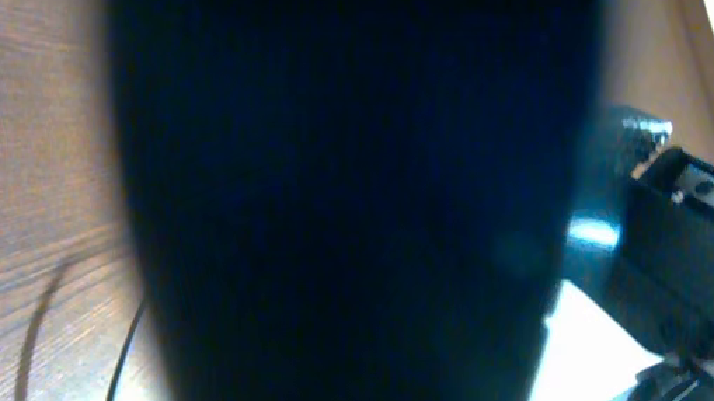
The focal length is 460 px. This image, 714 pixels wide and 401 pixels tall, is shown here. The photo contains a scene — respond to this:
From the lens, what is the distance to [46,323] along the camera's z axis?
261 mm

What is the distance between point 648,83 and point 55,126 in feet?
3.031

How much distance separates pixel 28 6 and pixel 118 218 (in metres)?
0.179

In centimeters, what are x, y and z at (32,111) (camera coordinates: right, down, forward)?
(-22.6, -6.2, 31.9)

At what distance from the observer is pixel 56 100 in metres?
0.345

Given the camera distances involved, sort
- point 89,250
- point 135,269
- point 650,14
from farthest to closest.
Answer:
point 650,14 > point 135,269 > point 89,250

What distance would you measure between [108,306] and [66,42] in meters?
0.228

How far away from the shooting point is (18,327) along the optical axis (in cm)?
24.5

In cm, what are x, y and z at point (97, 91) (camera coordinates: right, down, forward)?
(-22.3, -9.3, 39.4)

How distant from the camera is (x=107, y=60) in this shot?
41.9 cm

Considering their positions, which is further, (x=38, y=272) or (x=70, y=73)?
(x=70, y=73)

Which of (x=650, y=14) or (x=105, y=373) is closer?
(x=105, y=373)

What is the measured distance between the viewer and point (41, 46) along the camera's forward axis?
354mm

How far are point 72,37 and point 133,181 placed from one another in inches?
5.48

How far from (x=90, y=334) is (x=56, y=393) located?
44mm

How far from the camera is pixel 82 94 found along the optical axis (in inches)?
14.75

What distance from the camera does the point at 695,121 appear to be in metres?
0.855

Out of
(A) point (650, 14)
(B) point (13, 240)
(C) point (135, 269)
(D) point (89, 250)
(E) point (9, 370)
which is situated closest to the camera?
(E) point (9, 370)

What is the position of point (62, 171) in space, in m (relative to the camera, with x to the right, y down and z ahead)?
(-0.207, -0.020, 0.321)

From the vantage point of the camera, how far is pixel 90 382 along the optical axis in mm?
272

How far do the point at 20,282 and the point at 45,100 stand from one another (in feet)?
0.479

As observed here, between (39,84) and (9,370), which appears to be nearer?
(9,370)

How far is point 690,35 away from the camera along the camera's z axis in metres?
0.840
